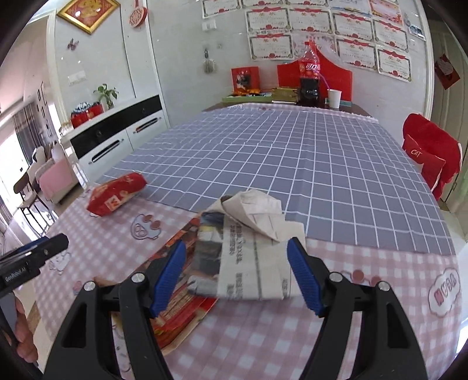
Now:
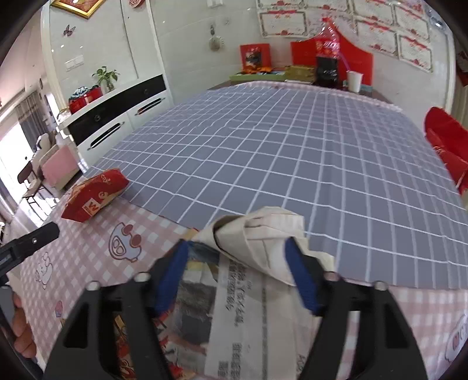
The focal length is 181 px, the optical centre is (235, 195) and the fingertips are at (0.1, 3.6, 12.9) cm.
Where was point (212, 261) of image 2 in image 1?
[218, 226]
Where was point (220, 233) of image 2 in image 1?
[225, 203]
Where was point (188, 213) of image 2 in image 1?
[197, 204]
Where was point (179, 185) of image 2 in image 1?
[188, 186]
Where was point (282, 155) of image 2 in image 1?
[267, 163]
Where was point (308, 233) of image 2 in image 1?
[285, 212]
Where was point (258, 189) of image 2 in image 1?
[248, 186]
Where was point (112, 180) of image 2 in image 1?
[134, 180]
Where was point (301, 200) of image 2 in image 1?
[280, 192]
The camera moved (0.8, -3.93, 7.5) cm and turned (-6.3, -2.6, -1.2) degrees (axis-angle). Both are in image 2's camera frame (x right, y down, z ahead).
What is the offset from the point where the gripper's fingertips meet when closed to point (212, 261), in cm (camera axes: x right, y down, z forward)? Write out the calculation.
Same point in image 1: (218, 226)
Lens distortion: small
With the camera's turn undone = (218, 226) rotated by (6.3, 2.6, 1.2) degrees = (226, 205)
Shift in y = 205 - 261 = -56 px
Pixels from centre = 205 - 195 = 10 px
Depth = (focal length · move down - pixels from centre · move ahead) / shift = (181 · (-3.93) - 10 · 7.5) / (-56) = (-711.33 - 75) / (-56) = -786.33 / (-56) = 14.0 cm
Right of the camera ≈ -1.9 cm
Down from the camera ≈ 5.4 cm
Offset = (right, down, depth) - fingertips = (-1.9, 5.4, 14.0) - (0.1, 3.6, 12.9) = (-2.0, 1.8, 1.1) cm
Between the fingers? no
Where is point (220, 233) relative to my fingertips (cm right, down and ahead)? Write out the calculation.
Same point in image 1: (225, 203)
Lens distortion: small
With the camera's turn undone = (225, 203) rotated by (6.3, 2.6, 1.2) degrees = (233, 183)
Shift in y = 183 - 233 = -50 px
Pixels from centre = 183 - 195 = -12 px
Depth = (focal length · move down - pixels from centre · move ahead) / shift = (181 · (-3.93) - (-12) · 7.5) / (-50) = (-711.33 - (-90)) / (-50) = -621.33 / (-50) = 12.4 cm
Right of the camera = (x - centre x) · depth / focal length = (220 - 235) · 12.4 / 181 = -1.0 cm
Down from the camera = (y - centre y) · depth / focal length = (233 - 195) · 12.4 / 181 = 2.6 cm
Offset = (right, down, depth) - fingertips = (-1.0, 2.6, 12.4) - (0.1, 3.6, 12.9) = (-1.1, -1.0, -0.5) cm
Between the fingers? maybe
